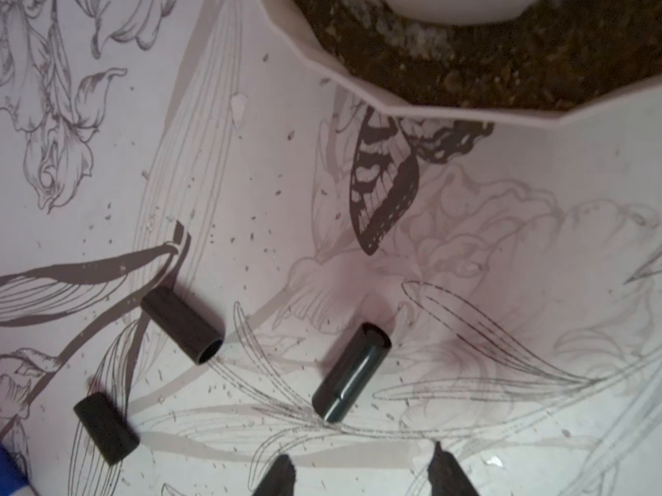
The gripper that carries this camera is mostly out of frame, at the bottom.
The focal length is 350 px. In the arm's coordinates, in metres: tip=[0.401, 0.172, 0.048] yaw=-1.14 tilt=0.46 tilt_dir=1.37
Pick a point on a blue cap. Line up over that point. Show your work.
Blue cap: pixel (4, 477)
Spot straight below the gripper: (394, 404)
Gap right in the picture ≈ -0.252 m
Gap up in the picture ≈ -0.093 m
Picture right, in the arm's axes = (cos(yaw), sin(yaw)) = (cos(-1.14), sin(-1.14)) = (0.418, -0.909)
Picture up, in the arm's axes = (-sin(yaw), cos(yaw)) = (0.909, 0.418)
Move = gap right · picture right + gap up · picture up = -0.252 · (0.418, -0.909) + (-0.093) · (0.909, 0.418) = (-0.190, 0.190) m
Target = tip + move = (0.401, 0.172) + (-0.190, 0.190) = (0.211, 0.362) m
Length of the move = √((-0.190)² + 0.190²) = 0.269 m
Lined up before the move (within 0.02 m)? 0.269 ≥ 0.02, so no
